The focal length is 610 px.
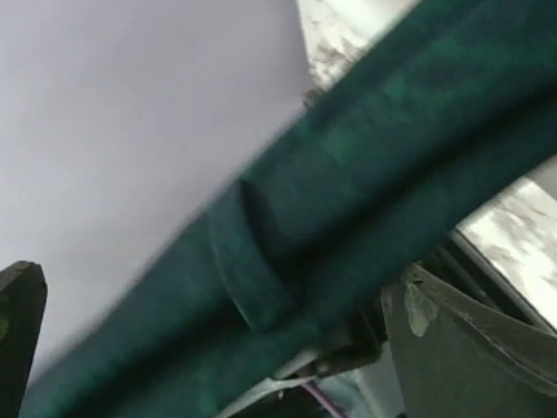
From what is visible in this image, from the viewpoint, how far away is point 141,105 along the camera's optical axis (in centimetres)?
65.8

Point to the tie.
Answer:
(434,110)

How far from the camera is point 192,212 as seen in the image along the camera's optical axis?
2.504ft

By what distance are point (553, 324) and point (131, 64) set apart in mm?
464

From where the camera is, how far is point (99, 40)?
1.976ft

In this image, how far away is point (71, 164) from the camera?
2.184 ft

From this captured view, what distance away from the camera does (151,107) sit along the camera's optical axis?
663 mm

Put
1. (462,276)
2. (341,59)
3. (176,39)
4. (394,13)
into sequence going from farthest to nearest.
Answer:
(176,39) → (341,59) → (462,276) → (394,13)

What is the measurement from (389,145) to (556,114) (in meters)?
0.033

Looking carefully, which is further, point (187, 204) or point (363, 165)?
point (187, 204)

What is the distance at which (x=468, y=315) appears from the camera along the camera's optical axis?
4.04 inches

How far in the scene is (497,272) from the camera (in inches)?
16.47

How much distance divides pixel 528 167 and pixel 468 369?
0.049 meters

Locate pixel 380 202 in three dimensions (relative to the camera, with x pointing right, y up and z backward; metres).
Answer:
(0.021, 0.001, -0.129)

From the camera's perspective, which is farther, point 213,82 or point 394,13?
point 213,82

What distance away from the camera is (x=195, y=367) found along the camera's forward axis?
0.468ft

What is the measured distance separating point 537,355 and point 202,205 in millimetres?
690

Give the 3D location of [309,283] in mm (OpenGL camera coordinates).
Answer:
(7, -16, -133)
